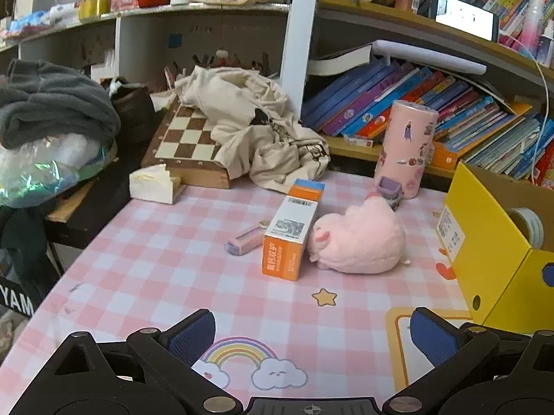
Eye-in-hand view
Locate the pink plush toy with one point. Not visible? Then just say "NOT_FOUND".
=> (x=358, y=239)
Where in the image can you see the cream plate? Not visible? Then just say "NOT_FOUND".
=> NOT_FOUND
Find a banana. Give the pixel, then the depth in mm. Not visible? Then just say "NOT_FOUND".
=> NOT_FOUND
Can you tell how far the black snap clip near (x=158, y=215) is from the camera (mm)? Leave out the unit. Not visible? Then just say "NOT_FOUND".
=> NOT_FOUND
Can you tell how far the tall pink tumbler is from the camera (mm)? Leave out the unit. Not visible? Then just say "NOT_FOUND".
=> 500
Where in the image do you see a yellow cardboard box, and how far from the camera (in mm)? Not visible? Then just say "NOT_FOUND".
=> (x=500, y=265), 286 mm
